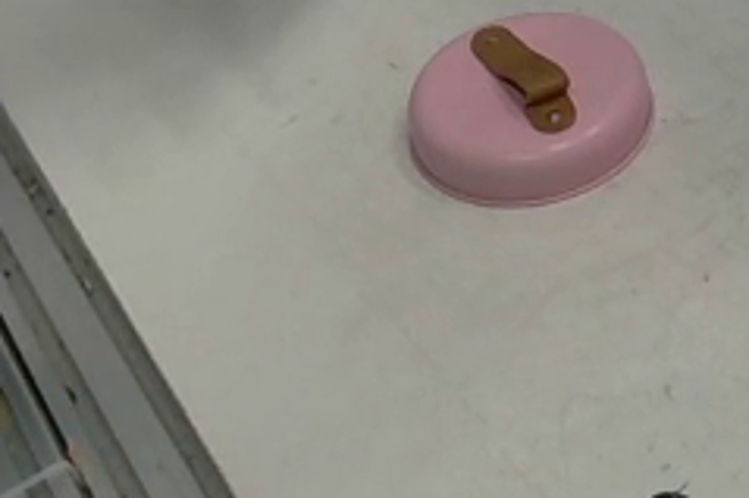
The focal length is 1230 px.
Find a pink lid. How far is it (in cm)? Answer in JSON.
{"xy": [474, 142], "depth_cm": 52.7}
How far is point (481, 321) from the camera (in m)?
0.50
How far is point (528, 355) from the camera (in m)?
0.48
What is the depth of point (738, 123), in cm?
53.0
